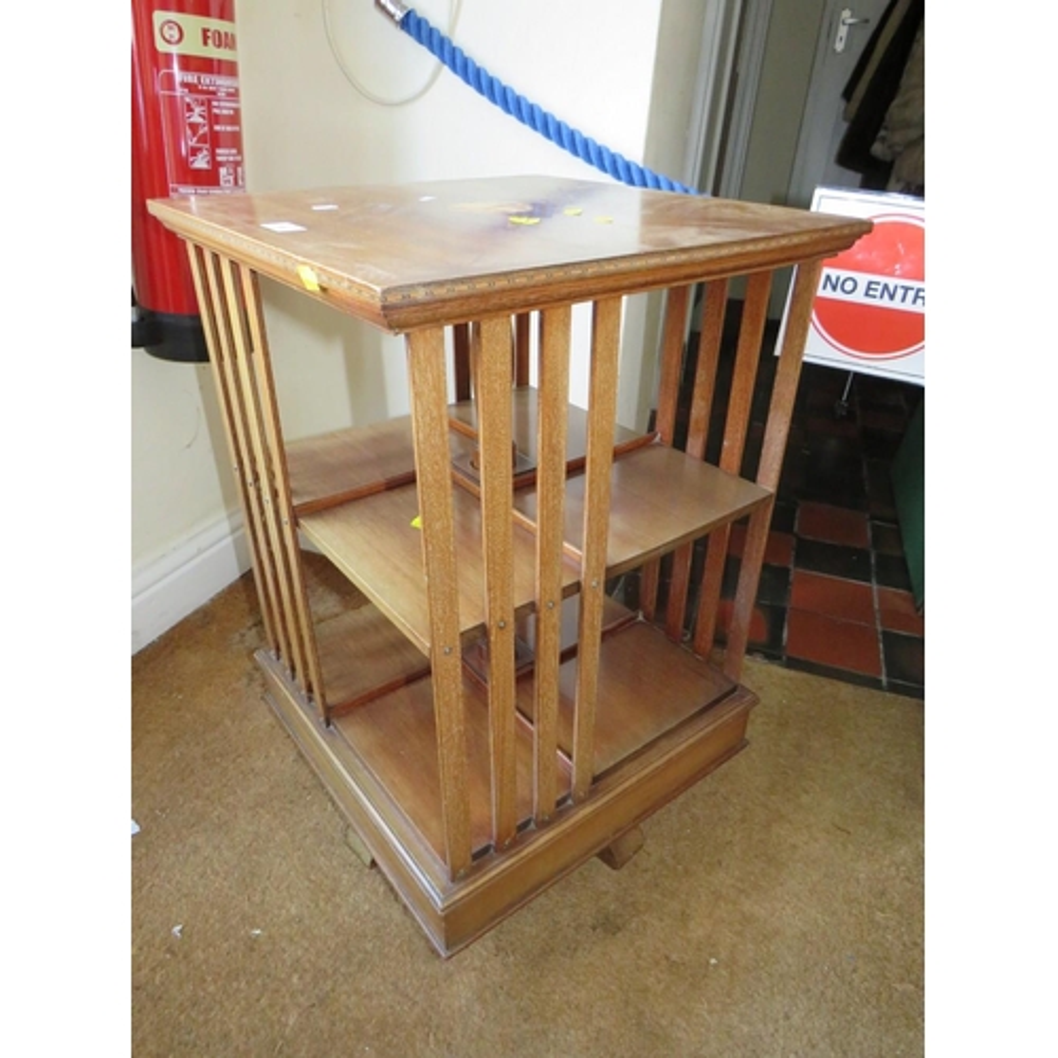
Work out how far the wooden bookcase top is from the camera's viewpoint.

about 41.3 inches

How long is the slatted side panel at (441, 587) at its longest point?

about 21.2 inches

